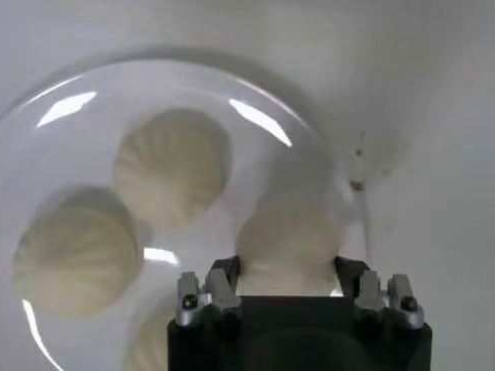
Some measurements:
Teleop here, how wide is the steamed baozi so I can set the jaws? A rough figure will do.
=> Close to 0.09 m.
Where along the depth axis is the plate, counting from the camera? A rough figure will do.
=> About 0.25 m from the camera.
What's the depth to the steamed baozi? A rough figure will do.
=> It's about 0.28 m away.
